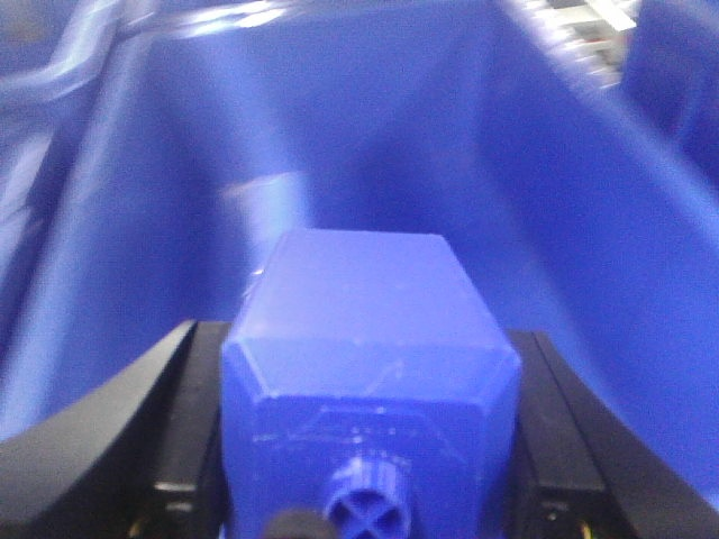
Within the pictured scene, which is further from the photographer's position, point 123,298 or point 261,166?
point 261,166

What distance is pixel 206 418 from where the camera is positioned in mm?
88

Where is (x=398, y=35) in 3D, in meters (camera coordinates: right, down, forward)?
(0.048, -0.195, 0.520)

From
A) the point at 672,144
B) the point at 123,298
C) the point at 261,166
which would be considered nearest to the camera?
the point at 123,298

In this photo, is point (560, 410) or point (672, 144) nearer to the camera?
point (560, 410)

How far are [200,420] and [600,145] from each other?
344 mm

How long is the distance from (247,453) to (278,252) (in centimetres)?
4.8

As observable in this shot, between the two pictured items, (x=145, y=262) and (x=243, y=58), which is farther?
(x=243, y=58)

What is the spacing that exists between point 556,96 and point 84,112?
0.352 metres

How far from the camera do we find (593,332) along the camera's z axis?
40.5 cm

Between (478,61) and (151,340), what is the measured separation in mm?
390

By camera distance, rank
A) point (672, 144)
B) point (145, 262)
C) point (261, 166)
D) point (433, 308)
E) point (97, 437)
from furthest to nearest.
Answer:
point (261, 166), point (672, 144), point (145, 262), point (433, 308), point (97, 437)

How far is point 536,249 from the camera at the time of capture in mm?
478

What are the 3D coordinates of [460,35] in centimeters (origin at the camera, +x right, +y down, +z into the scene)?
(10.6, -19.6, 52.3)

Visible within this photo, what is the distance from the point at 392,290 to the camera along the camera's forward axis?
0.327ft

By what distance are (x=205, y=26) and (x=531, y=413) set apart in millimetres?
496

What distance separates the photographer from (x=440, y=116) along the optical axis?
22.68 inches

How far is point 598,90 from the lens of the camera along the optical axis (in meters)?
0.373

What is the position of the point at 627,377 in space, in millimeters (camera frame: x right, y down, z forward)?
(186, 89, 371)

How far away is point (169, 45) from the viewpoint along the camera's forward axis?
502 mm

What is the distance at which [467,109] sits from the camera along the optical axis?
57.3 cm

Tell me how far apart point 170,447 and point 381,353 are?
0.034m

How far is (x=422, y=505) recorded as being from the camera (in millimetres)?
79
